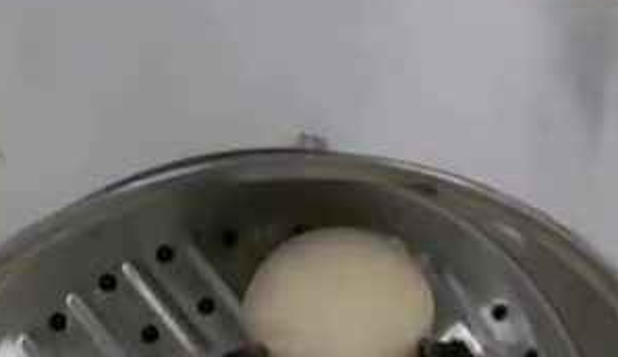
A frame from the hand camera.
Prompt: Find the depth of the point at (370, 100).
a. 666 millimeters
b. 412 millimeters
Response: b

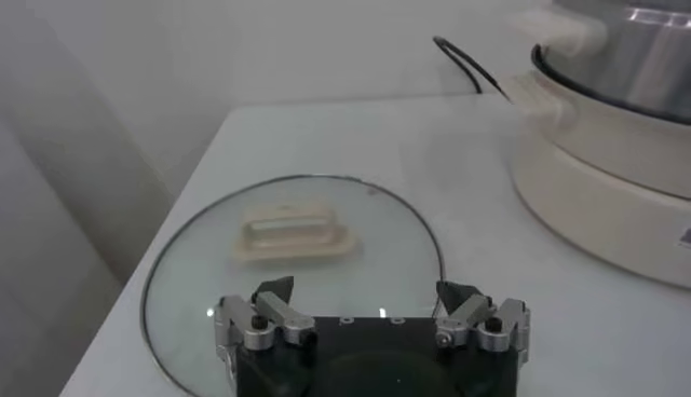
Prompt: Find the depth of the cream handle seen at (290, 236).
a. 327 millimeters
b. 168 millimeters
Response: a

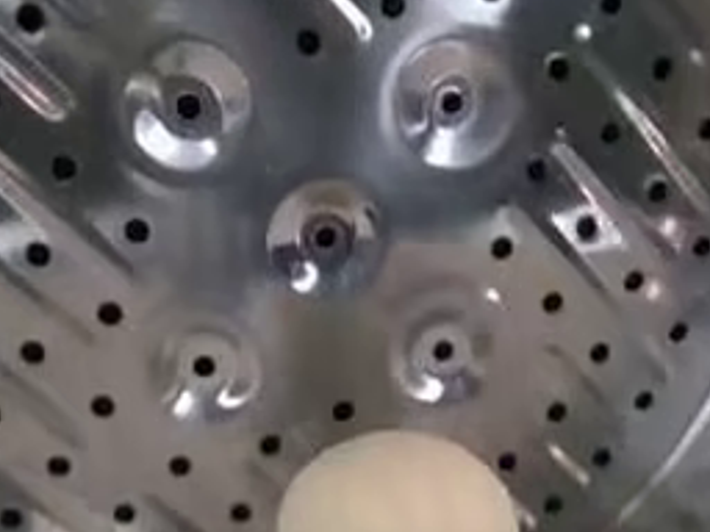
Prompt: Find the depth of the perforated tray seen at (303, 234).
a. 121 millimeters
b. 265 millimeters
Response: b

